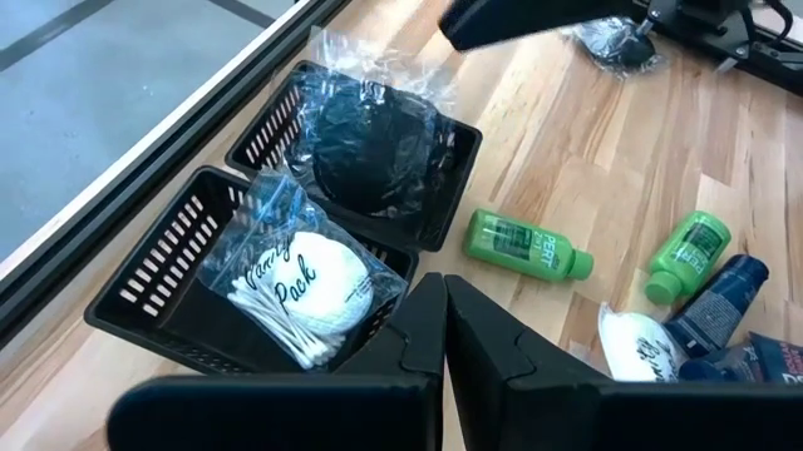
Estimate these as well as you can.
Which is larger in real life: the cap at <665, 286> or the green tube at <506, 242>?
The green tube
In comparison with the green tube, is the black tray at <154, 307> positioned left or right in the photo?
Left
To put the cap at <665, 286> where the black tray at <154, 307> is, should it go right or left in the photo?
Left
